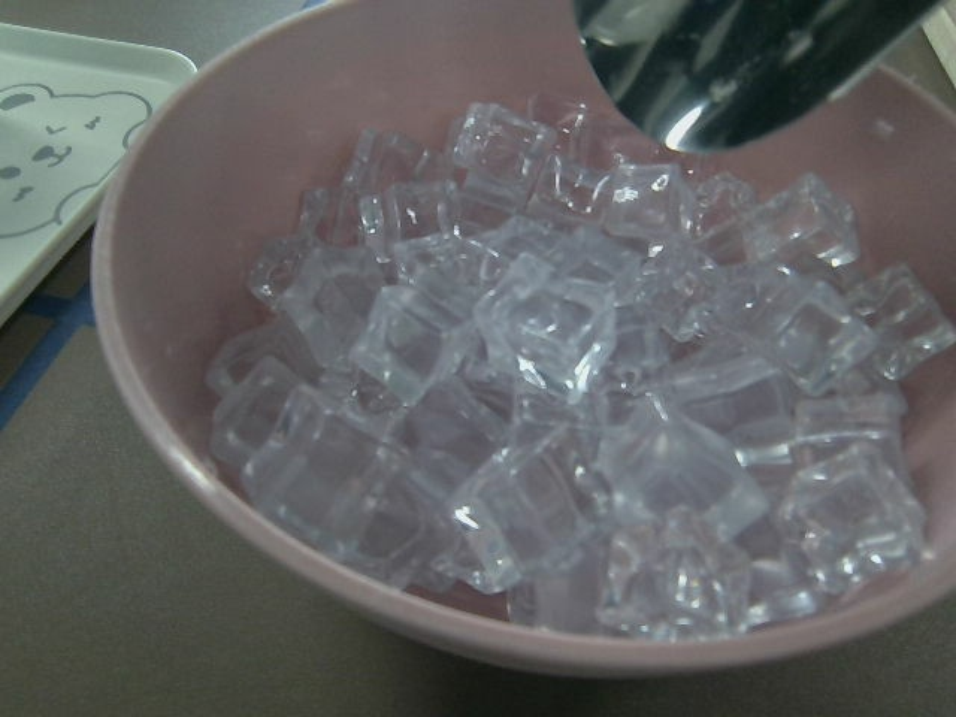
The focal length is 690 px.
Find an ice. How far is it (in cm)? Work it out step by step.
Position in the image: (904, 314)
Opposite edges: (870, 279), (924, 360)
Apparent size = √((924 − 870)² + (360 − 279)²) = 97 px
Actual size ≈ 2.6 cm
Distance = focal length × actual size / apparent size = 690 × 2.6 / 97 = 18.5 cm
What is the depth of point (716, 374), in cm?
16.7
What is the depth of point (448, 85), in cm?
22.1
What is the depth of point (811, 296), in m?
0.174
